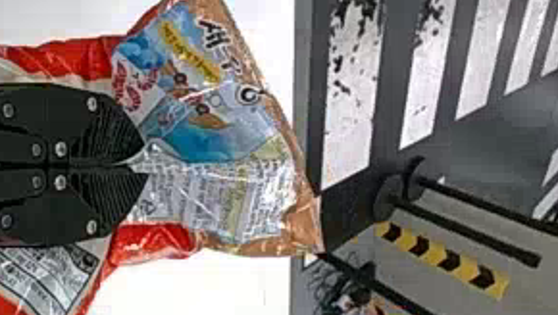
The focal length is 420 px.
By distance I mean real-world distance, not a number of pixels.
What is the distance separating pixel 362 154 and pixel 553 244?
135.0 cm

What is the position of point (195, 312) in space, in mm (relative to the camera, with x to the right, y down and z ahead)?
(-124, 231, 613)

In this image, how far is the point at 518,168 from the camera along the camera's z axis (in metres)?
4.795

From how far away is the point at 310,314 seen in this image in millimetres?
2449

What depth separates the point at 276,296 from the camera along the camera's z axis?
749 millimetres

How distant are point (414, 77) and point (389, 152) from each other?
17.89 inches

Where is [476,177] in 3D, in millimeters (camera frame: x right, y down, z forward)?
(1793, 185, 3800)

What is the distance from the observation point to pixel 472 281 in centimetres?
227.2

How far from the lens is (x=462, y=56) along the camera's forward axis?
276.5 cm

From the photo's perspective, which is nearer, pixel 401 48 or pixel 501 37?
pixel 401 48

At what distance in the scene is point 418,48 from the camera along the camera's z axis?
91.97 inches

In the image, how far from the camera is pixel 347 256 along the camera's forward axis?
2.539 meters

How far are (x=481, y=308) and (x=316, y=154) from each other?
127.4 centimetres

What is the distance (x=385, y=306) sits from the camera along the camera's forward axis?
2.790 metres

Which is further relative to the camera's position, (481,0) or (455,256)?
(481,0)

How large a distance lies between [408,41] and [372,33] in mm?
355

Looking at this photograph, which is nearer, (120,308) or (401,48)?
(120,308)
